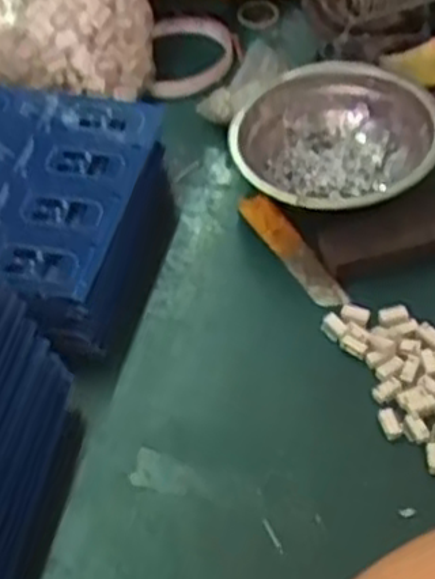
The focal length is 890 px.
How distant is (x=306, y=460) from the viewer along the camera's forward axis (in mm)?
459

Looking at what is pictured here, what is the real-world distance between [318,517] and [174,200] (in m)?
0.258

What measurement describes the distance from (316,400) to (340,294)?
0.250 ft

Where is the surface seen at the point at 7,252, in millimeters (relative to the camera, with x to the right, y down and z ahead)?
(-117, -20, 505)

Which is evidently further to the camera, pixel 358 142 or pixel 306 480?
pixel 358 142

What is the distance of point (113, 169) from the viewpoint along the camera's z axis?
55.1 cm

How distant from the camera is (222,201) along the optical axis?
599mm

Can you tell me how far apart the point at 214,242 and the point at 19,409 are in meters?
0.192

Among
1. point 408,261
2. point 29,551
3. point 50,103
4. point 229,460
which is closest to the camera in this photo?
point 29,551

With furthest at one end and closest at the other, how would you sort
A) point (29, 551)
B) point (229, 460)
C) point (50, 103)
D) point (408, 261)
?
point (50, 103) > point (408, 261) > point (229, 460) > point (29, 551)

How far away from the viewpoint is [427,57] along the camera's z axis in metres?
0.649

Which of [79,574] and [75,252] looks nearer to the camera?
[79,574]

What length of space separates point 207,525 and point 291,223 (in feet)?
0.680

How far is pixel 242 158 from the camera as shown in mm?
571

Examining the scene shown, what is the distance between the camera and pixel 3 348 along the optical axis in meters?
0.426

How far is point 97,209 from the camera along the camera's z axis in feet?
1.708

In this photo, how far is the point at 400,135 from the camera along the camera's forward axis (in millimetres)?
601

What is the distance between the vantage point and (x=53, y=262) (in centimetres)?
49.7

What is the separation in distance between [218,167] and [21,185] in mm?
146

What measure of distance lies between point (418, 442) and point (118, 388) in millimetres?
169

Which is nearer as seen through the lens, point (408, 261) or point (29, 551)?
point (29, 551)

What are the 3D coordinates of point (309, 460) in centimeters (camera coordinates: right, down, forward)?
(4.8, 8.9, 45.9)

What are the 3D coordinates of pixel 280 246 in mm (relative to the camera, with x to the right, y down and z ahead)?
(39, -25, 565)
